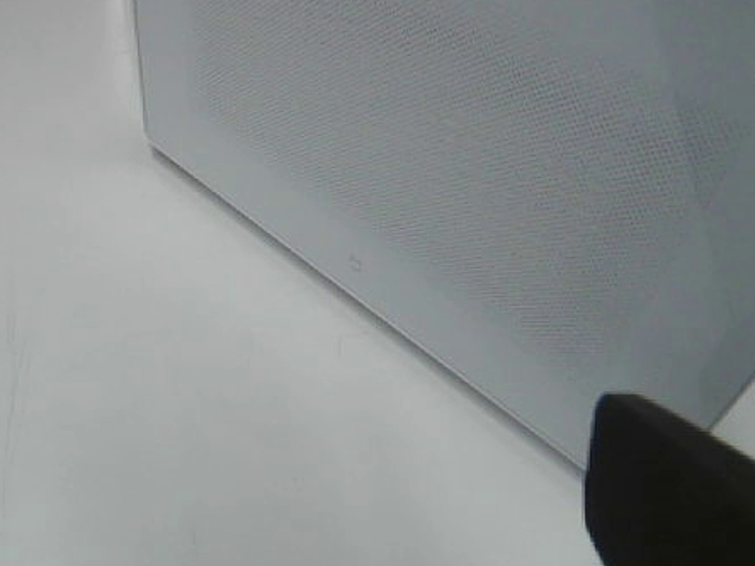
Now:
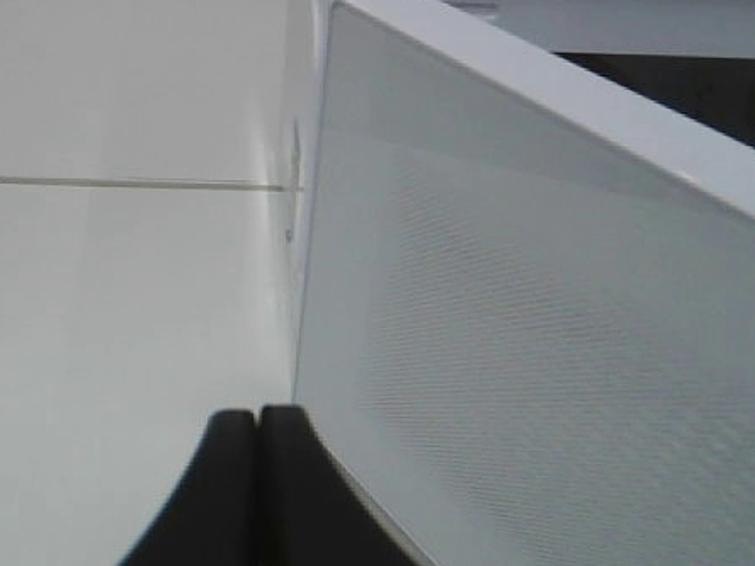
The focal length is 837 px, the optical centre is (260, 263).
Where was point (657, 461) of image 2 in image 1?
[388, 70]
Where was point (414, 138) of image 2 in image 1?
out of view
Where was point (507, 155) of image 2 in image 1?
out of view
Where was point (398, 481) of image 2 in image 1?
[235, 172]
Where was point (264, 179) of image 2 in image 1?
out of view
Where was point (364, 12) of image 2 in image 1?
out of view
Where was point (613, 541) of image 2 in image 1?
[375, 153]
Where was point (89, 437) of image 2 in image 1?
out of view
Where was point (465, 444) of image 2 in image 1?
[272, 114]
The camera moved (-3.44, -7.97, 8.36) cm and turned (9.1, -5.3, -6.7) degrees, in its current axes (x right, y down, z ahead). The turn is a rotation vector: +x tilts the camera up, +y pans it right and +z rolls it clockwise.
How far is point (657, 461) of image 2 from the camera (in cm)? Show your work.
Same point in image 1: (388, 70)
Lens distortion: small
Corrected for the turn = (388, 70) rotated by (-9.1, 5.3, 6.7) degrees = (479, 224)
Shift in y = 224 - 461 = -237 px
Pixels from centre = 224 - 263 = -39 px
Depth = (focal length × move down - pixels from centre × move ahead) / shift = (837 × (-7.97) - (-39) × 8.36) / (-237) = (-6670.89 - (-326.04)) / (-237) = -6344.85 / (-237) = 26.8 cm
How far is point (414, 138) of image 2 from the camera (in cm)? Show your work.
Same point in image 1: out of view, so can't triangulate
Depth ≈ 30.1 cm
